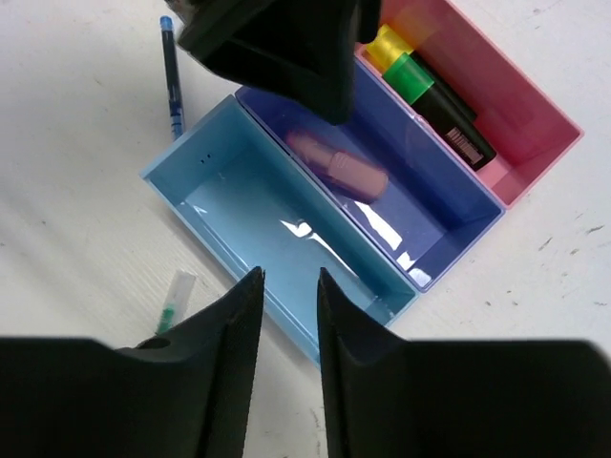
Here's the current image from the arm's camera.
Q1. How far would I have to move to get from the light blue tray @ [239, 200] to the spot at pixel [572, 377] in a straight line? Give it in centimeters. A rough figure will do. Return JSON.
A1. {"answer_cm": 27}

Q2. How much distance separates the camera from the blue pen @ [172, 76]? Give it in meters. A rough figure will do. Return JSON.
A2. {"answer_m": 0.30}

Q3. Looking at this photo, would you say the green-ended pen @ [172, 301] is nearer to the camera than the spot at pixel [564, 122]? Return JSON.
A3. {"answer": false}

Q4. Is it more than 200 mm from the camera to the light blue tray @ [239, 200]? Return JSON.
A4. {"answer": true}

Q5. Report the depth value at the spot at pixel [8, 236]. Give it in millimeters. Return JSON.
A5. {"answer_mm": 285}

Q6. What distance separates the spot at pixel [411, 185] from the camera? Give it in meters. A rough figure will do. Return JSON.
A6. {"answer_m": 0.29}

